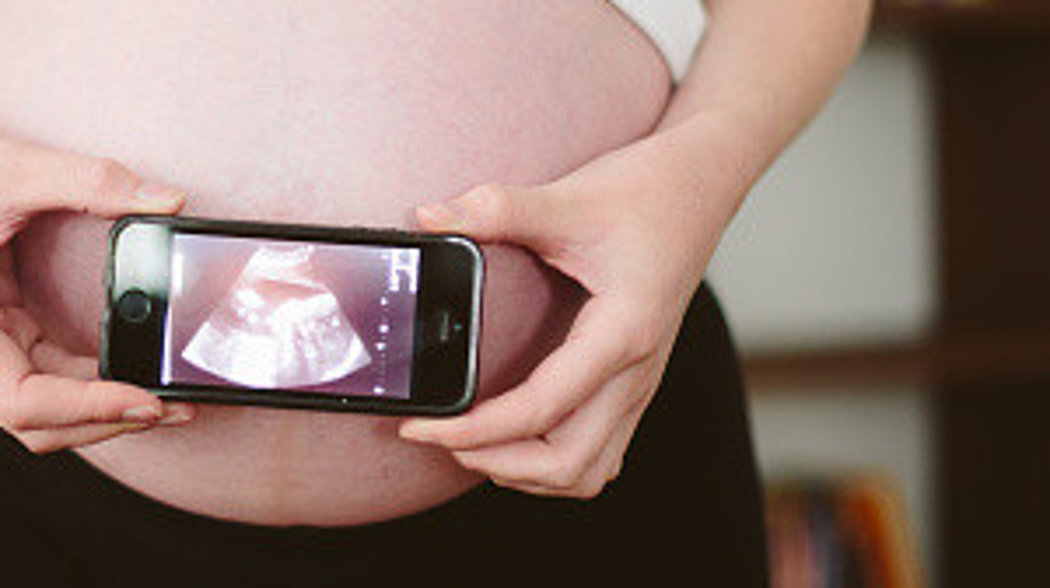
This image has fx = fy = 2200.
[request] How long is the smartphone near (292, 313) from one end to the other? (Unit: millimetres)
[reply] approximately 132 mm
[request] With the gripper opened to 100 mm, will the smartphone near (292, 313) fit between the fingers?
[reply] yep
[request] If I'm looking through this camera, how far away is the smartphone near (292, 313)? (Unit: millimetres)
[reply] approximately 784 mm
